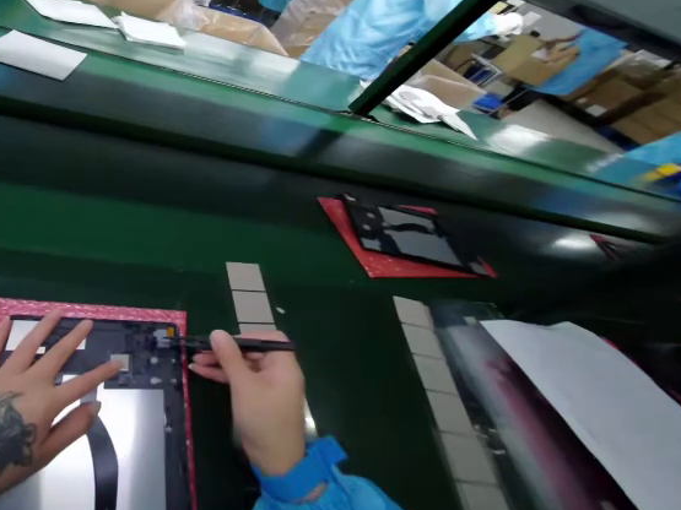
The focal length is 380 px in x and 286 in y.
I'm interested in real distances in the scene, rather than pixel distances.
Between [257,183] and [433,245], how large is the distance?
37.2cm

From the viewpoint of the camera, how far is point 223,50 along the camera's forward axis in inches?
40.71

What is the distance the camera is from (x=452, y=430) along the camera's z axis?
1.865 ft

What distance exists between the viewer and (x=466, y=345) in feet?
2.271

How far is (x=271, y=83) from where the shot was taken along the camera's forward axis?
1.364 meters

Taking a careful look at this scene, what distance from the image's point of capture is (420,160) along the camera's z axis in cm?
146.1

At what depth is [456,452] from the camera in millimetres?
552

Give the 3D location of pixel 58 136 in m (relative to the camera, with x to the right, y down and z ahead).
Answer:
(-0.373, -0.212, 0.416)

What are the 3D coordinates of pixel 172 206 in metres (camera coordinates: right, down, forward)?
(-0.212, -0.078, 0.485)

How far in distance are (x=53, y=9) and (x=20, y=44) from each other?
0.323m

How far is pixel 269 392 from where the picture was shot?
33.1cm

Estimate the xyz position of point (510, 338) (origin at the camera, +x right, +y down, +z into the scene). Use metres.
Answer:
(0.199, 0.135, 0.702)

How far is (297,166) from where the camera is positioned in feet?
2.429

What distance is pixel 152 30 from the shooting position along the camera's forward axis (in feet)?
2.578
